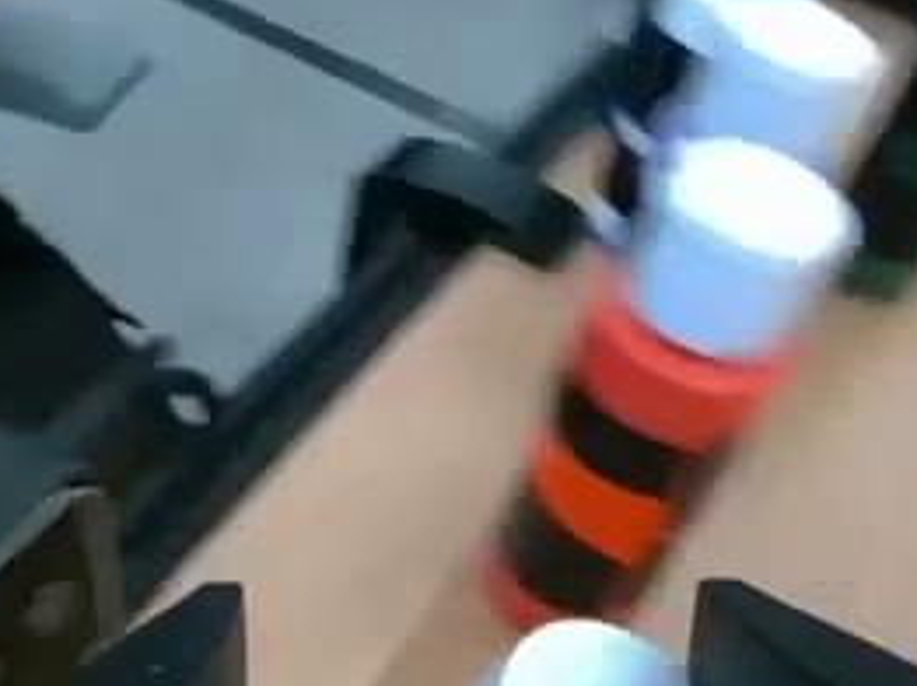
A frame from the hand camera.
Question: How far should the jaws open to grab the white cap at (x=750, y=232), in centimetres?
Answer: about 2.8 centimetres

